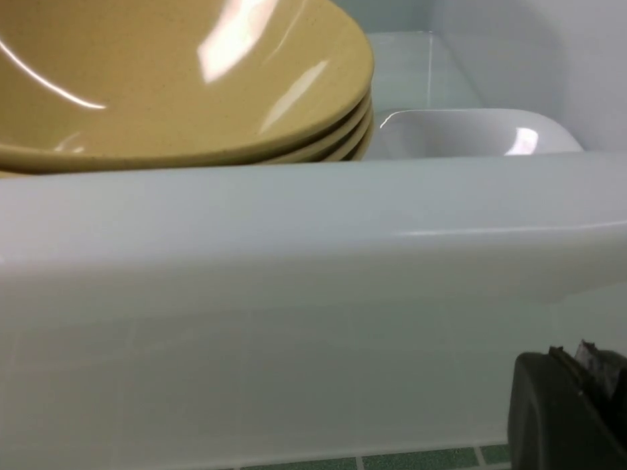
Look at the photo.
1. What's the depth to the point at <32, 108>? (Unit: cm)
31.8 centimetres.
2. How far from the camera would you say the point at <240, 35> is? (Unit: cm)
35.0 centimetres.
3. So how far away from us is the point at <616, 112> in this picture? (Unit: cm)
31.3 centimetres.
